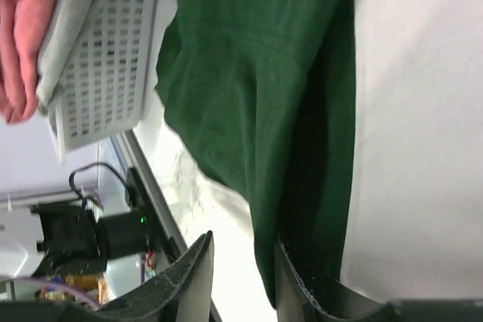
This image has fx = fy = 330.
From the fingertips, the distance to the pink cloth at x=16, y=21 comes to 25 centimeters.
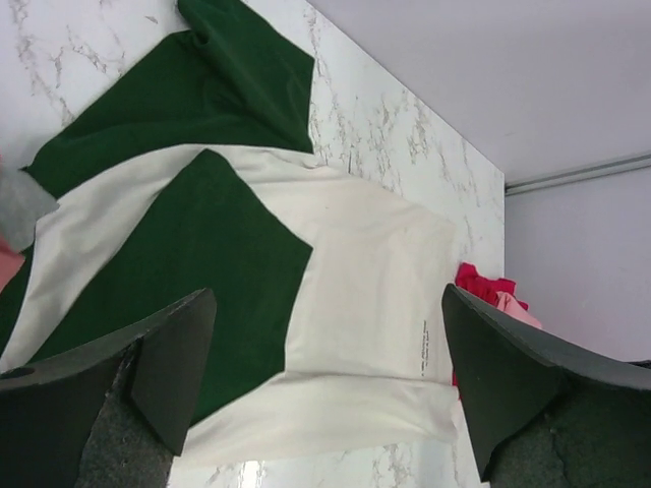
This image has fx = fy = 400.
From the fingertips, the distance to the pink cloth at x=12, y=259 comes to 19 centimeters.
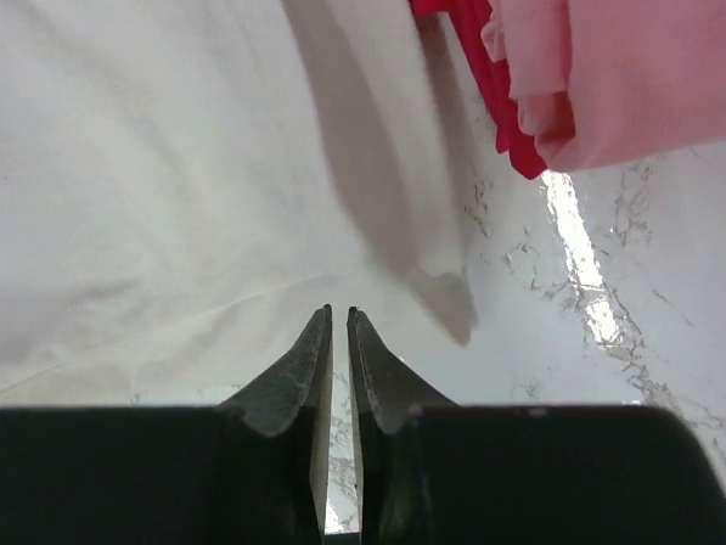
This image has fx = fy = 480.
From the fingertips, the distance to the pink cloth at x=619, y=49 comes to 10 centimeters.
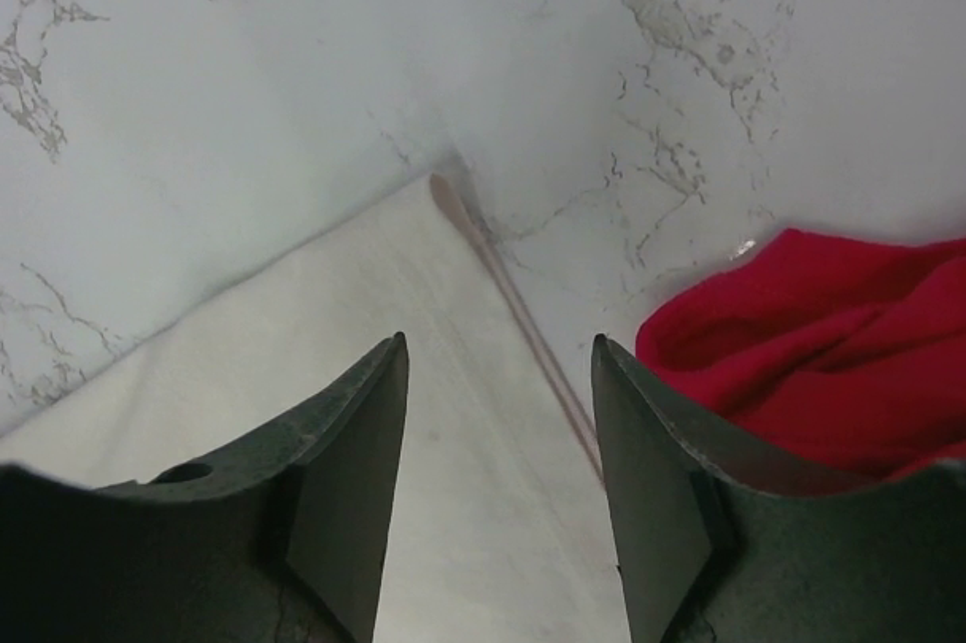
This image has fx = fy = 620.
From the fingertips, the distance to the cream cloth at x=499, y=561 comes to 10 centimeters.
